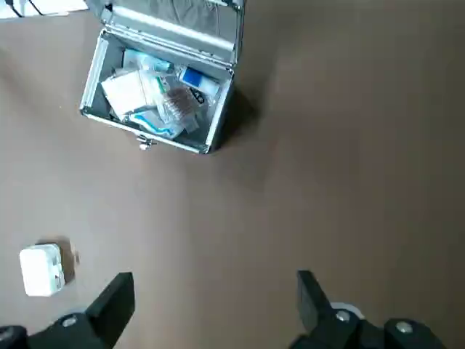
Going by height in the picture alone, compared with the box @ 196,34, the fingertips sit lower.
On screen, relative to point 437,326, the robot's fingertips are higher.
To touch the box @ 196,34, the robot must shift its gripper 56 millimetres left, 257 millimetres up and 355 millimetres forward.
